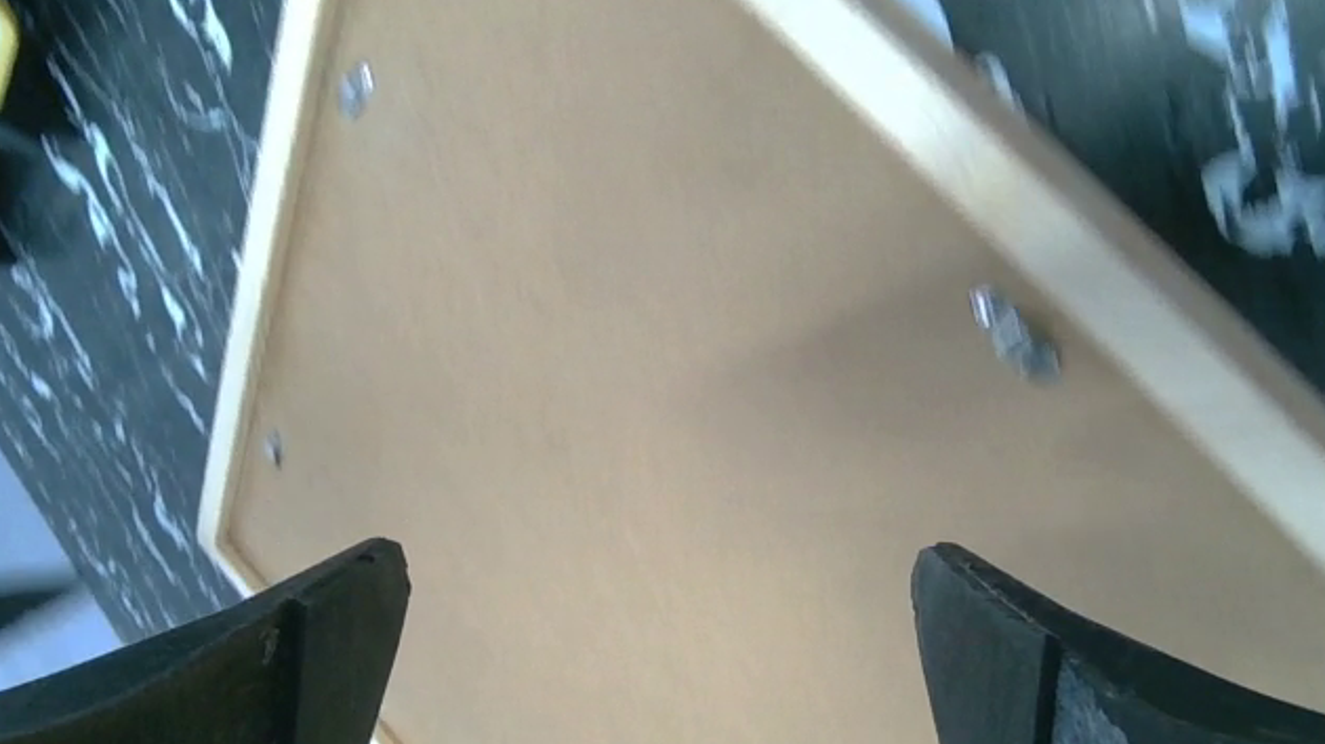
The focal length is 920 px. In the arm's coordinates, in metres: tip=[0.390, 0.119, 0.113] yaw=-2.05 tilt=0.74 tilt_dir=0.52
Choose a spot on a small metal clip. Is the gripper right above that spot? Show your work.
Small metal clip: at (1025, 349)
Where the gripper would land: (901, 378)
Offset right in the image ≈ 0.026 m
Offset up in the image ≈ 0.012 m
Image right, in the arm's axes = (cos(yaw), sin(yaw)) = (cos(-2.05), sin(-2.05)) = (-0.461, -0.887)
Image up, in the arm's axes = (-sin(yaw), cos(yaw)) = (0.887, -0.461)
Move = offset right · image right + offset up · image up = 0.026 · (-0.461, -0.887) + 0.012 · (0.887, -0.461) = (-0.001, -0.029) m
Target = tip + move = (0.390, 0.119) + (-0.001, -0.029) = (0.389, 0.090) m
Length of the move = √((-0.001)² + (-0.029)²) = 0.029 m
Lined up (within 0.02 m)? 0.029 ≥ 0.02, so no
